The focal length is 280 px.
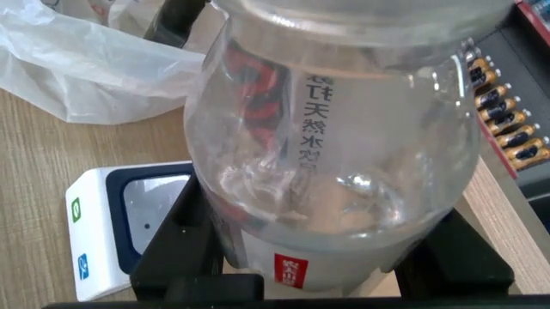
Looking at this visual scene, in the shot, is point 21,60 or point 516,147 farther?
point 516,147

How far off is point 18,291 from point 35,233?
0.037 m

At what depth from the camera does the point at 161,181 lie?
23.8 cm

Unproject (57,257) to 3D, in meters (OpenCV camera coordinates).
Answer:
(-0.159, 0.077, 0.202)

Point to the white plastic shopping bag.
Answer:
(77, 60)

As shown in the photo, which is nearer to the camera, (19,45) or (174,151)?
(19,45)

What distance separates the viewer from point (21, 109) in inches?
8.80

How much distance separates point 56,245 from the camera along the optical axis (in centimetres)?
20.5

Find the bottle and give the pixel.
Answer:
[335, 163]

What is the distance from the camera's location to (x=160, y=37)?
0.956 ft

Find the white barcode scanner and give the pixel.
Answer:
(112, 232)

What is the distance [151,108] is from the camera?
29.6cm

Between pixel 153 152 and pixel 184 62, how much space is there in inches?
3.91

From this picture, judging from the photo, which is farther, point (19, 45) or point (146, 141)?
point (146, 141)

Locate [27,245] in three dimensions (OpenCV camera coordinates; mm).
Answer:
(-173, 65, 194)

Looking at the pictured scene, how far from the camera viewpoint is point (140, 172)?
221 mm

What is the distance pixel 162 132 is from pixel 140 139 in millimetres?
28

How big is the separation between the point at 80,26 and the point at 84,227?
15.5 centimetres

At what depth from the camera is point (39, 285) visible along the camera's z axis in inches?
7.49

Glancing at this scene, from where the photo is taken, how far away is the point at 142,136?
0.946 ft
